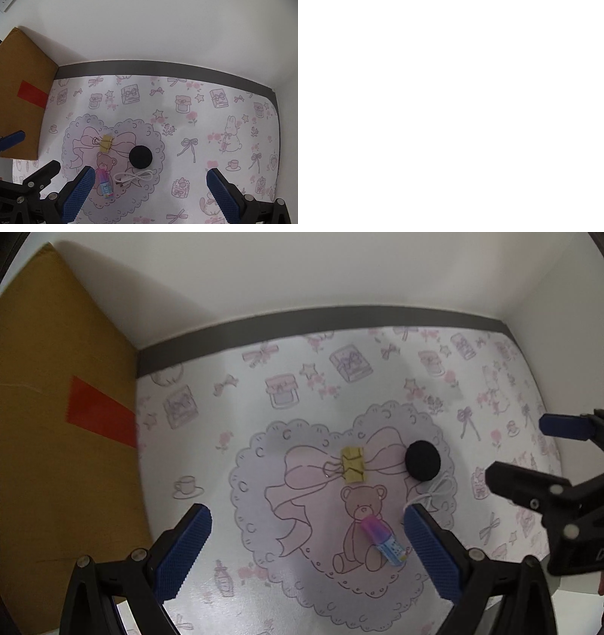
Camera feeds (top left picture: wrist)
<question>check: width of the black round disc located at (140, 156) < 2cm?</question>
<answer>no</answer>
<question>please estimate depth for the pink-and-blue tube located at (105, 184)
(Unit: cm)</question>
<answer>21cm from the camera.</answer>
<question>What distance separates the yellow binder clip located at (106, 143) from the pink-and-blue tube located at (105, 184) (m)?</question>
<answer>Approximately 0.07m.</answer>
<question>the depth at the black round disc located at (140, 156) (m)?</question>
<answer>That's 0.22m.</answer>
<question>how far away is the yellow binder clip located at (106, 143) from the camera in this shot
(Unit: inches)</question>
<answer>9in or so.</answer>
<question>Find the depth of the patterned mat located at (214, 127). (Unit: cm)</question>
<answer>Roughly 22cm.</answer>
